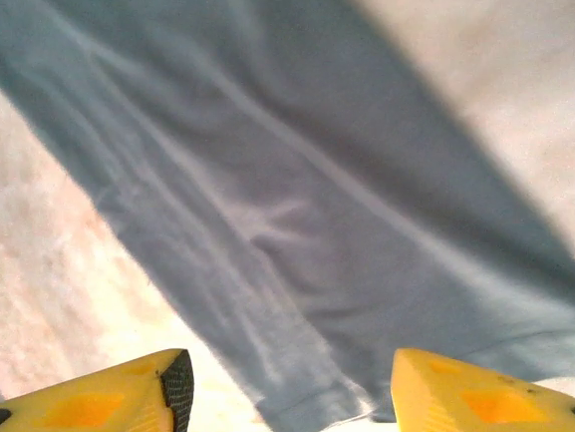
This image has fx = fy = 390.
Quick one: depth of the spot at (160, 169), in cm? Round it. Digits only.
24
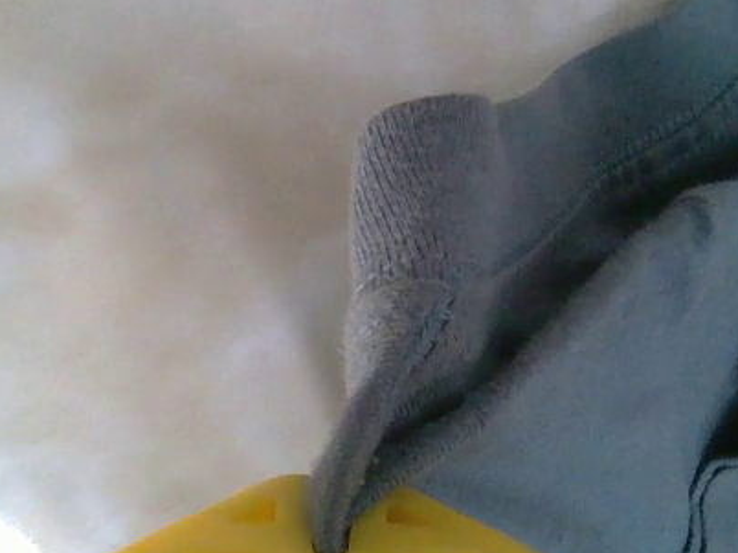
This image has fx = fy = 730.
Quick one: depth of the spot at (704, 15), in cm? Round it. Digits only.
16
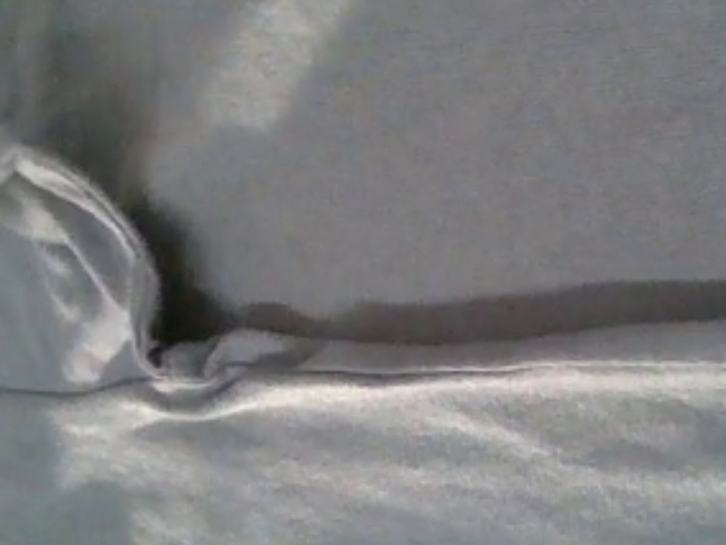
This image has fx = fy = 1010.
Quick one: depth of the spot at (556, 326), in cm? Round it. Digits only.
21
